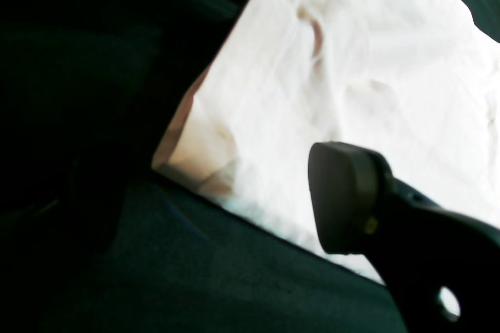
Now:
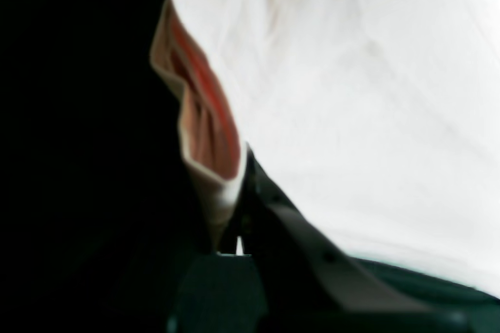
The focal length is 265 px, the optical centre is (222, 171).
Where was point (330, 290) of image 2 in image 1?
on the gripper
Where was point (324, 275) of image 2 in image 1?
on the gripper
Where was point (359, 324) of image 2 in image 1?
on the gripper
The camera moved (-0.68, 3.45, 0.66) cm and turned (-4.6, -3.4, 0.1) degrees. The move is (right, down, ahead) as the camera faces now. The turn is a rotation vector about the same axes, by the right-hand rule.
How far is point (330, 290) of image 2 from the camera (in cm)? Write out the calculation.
Same point in image 1: it moves with the camera, so can't triangulate
Depth by eye ~ 5.4 cm
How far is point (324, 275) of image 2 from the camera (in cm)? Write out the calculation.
Same point in image 1: it moves with the camera, so can't triangulate
Depth by eye ~ 5.8 cm
